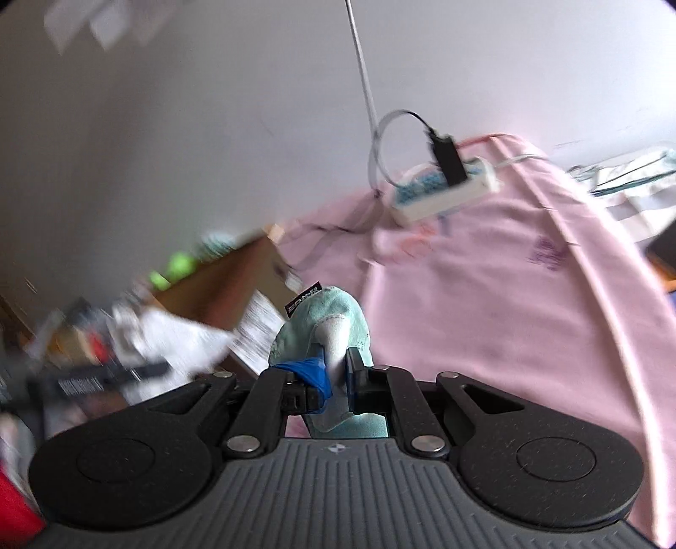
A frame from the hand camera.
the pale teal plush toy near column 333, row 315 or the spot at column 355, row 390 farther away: pale teal plush toy near column 333, row 315
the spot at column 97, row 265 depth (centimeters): 93.7
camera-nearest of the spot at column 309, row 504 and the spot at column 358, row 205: spot at column 309, row 504
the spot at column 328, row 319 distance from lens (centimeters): 12.4
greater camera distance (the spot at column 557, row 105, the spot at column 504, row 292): spot at column 557, row 105
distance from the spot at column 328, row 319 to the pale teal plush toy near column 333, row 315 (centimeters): 0.3
